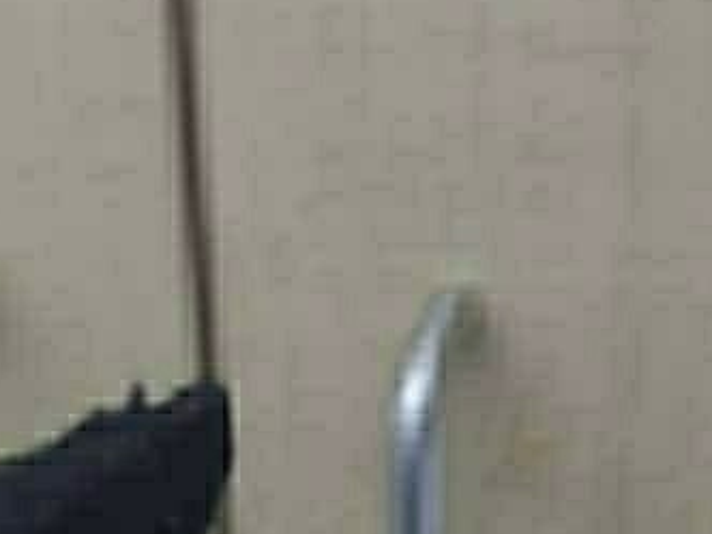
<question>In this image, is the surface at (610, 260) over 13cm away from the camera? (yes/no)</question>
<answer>yes</answer>
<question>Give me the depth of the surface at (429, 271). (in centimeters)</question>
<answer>21.0cm</answer>
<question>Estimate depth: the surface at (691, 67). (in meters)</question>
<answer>0.192m</answer>
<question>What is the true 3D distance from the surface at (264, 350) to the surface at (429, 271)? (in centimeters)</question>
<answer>3.0cm</answer>
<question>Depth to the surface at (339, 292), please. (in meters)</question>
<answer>0.214m</answer>
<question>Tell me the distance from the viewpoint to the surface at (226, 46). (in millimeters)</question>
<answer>206mm</answer>
